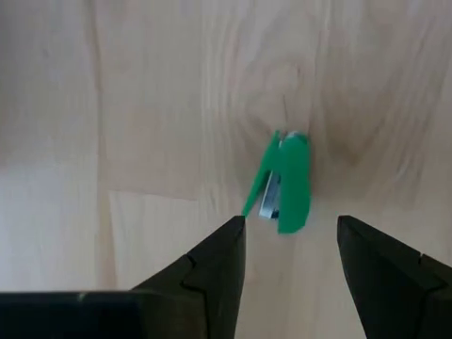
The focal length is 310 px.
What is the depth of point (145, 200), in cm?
14.7
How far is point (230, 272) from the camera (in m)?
0.078
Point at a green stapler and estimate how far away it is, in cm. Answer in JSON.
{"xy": [282, 182], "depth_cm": 11.7}
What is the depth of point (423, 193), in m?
0.124
